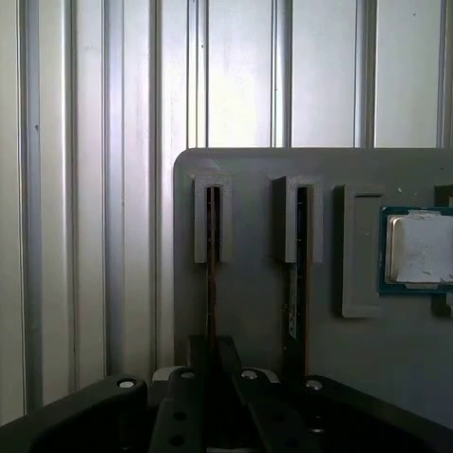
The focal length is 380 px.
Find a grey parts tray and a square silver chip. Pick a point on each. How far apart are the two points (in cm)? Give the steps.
Grey parts tray: at (410, 350), depth ≈ 17.2 cm
Square silver chip: at (423, 237), depth ≈ 15.8 cm
Gap in the image plane ≈ 5.3 cm
Depth gap = 17.2 − 15.8 = 1.4 cm
Straight-line distance = √(gap in the image plane² + depth gap²) = √(5.3² + 1.4²) = 5.5 cm
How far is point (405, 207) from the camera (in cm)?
15.9
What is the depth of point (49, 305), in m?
0.178
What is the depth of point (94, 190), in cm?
17.6
